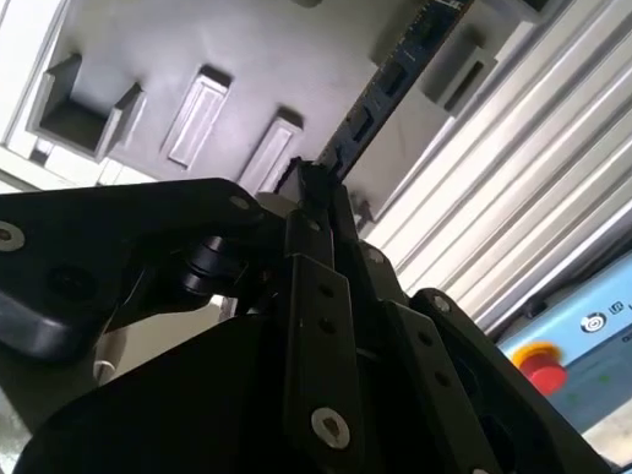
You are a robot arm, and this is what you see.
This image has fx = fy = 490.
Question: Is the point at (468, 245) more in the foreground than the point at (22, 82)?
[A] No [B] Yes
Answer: [A]

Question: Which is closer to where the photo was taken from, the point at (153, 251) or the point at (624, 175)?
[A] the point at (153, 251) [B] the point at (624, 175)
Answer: [A]

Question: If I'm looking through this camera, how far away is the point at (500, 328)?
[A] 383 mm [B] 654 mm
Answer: [A]

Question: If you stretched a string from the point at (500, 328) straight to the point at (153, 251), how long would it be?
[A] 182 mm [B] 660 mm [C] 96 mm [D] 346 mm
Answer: [D]

